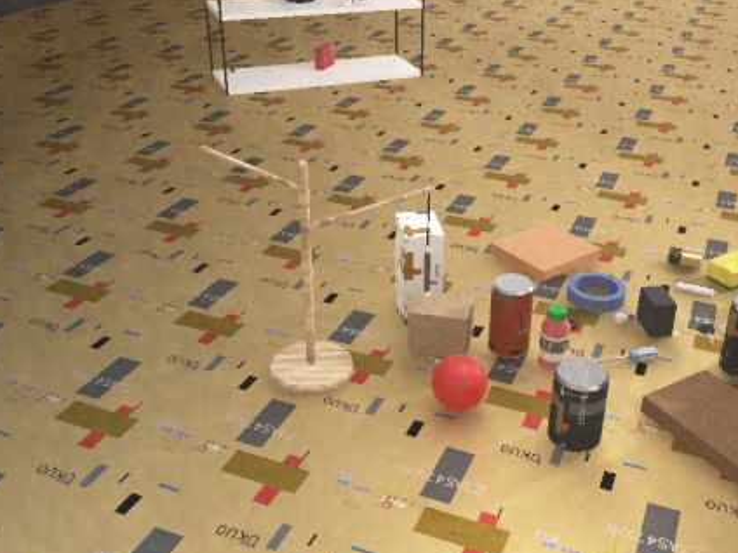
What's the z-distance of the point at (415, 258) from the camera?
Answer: The z-distance from the camera to the point at (415, 258) is 1.38 m.
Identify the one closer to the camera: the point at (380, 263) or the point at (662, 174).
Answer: Between the point at (380, 263) and the point at (662, 174), the one more in the foreground is the point at (380, 263).
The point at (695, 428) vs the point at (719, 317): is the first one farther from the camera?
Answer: No.
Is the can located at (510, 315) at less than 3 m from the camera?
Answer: Yes.
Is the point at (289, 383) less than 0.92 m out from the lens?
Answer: No.
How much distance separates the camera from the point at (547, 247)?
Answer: From the lens, the point at (547, 247) is about 1.64 m away.
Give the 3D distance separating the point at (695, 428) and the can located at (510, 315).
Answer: The can located at (510, 315) lies at a distance from the point at (695, 428) of about 0.32 m.
